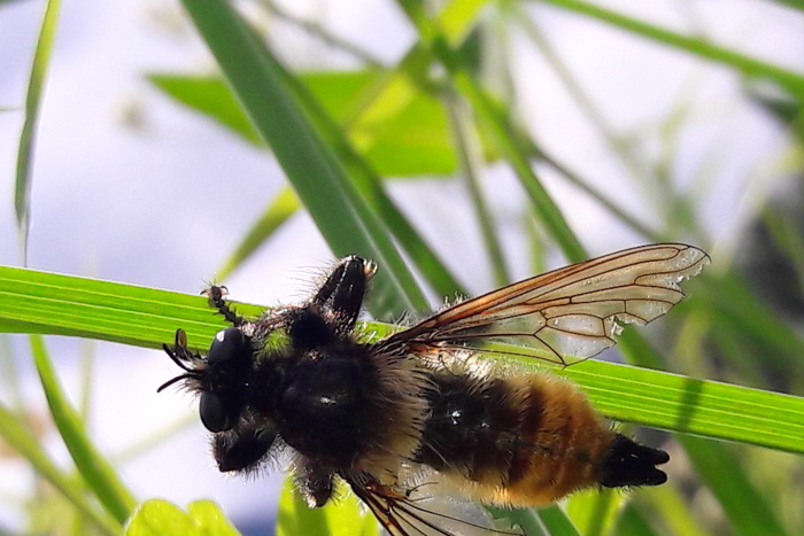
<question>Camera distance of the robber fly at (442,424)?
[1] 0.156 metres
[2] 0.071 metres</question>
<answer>2</answer>
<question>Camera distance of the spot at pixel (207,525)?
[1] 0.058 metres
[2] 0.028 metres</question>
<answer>1</answer>
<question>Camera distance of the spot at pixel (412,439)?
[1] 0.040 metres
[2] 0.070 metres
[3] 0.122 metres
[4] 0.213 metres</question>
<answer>2</answer>
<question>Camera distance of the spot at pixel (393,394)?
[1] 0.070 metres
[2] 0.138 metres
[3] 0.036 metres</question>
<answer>1</answer>
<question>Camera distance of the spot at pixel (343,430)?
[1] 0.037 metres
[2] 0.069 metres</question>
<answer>2</answer>
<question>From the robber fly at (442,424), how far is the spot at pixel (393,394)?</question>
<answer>0.003 metres.</answer>
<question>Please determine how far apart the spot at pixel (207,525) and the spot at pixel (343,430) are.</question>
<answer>0.012 metres.</answer>
